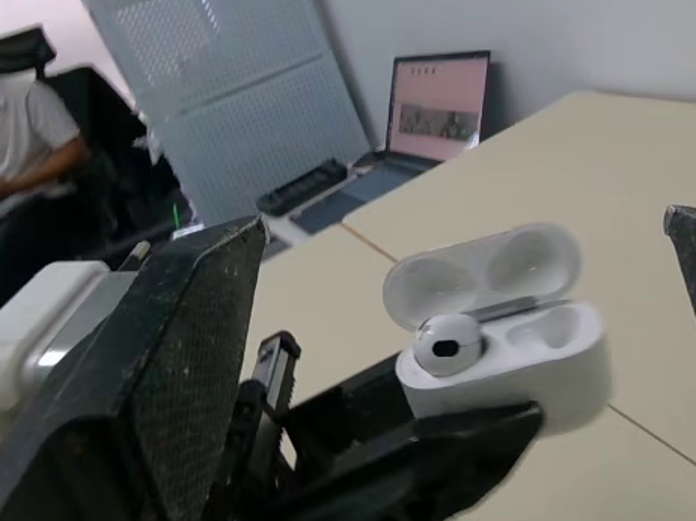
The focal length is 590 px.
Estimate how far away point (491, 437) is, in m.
0.129
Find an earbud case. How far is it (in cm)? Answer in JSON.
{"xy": [506, 279], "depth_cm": 14.6}
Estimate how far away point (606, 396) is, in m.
0.134
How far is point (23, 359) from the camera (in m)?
0.128
